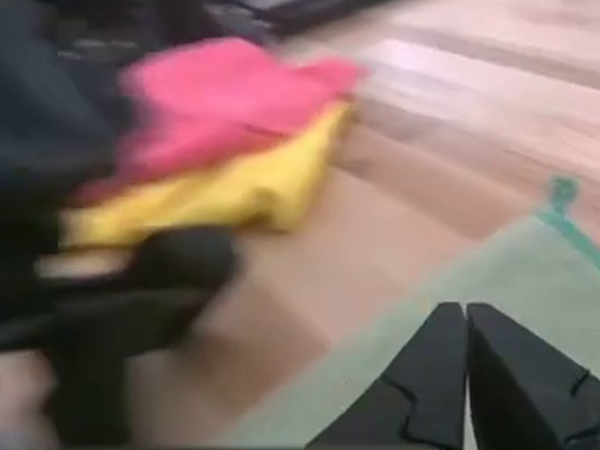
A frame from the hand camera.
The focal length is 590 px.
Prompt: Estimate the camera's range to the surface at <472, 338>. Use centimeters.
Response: 8.5 cm from the camera.

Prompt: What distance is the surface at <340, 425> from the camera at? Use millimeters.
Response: About 63 mm from the camera.

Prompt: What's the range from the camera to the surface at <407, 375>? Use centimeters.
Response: It's about 7.3 cm away.

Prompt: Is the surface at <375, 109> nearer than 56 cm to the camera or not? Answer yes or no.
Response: yes

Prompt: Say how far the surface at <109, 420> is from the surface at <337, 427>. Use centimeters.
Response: The distance is about 16.6 cm.

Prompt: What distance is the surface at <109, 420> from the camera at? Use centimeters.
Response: 20.9 cm.

